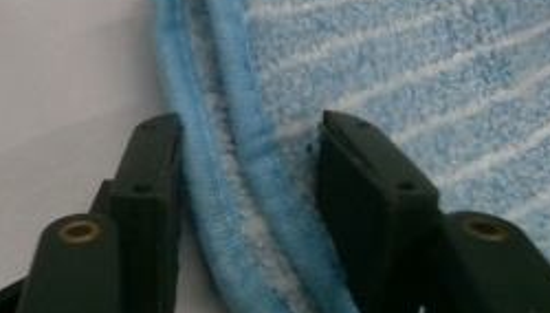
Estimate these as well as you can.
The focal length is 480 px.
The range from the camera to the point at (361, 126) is 9 centimeters.
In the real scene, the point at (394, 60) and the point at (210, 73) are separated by 5 centimeters, point to point.
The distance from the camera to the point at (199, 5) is 10 centimeters.
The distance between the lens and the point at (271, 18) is 10 centimeters.
